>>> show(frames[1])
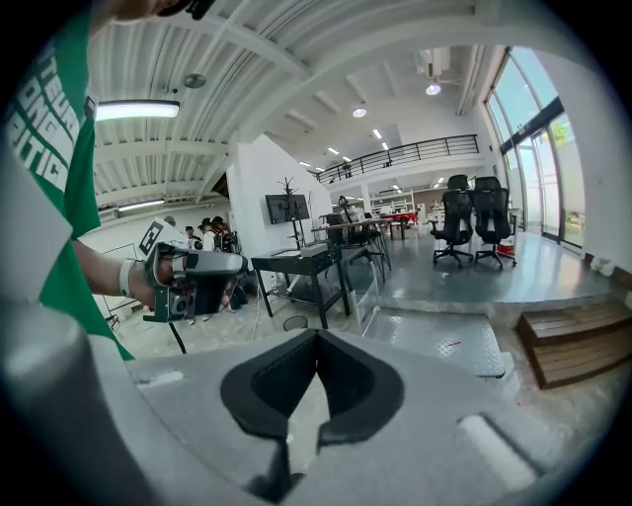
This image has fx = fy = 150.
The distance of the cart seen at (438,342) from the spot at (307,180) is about 495 cm.
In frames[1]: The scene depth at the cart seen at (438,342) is 82 cm.
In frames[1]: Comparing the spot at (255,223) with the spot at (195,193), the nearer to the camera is the spot at (255,223).
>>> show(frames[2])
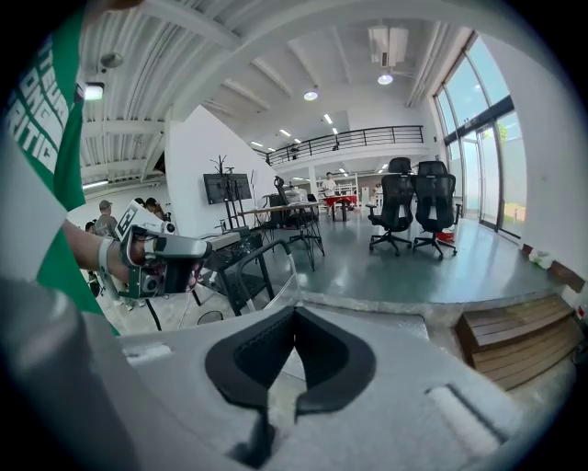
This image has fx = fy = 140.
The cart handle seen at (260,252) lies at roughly 80 cm from the camera.
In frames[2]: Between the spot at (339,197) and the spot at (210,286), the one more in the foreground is the spot at (210,286).
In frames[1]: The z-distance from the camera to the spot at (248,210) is 212 cm.
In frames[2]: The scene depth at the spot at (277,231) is 390 cm.
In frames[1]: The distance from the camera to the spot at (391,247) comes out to 326 cm.
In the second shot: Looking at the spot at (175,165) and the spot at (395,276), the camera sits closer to the spot at (395,276).
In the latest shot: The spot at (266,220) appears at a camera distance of 437 cm.
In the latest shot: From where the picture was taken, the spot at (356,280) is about 127 cm away.
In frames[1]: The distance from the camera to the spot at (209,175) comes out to 268 cm.
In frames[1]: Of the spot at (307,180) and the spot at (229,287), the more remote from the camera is the spot at (307,180).
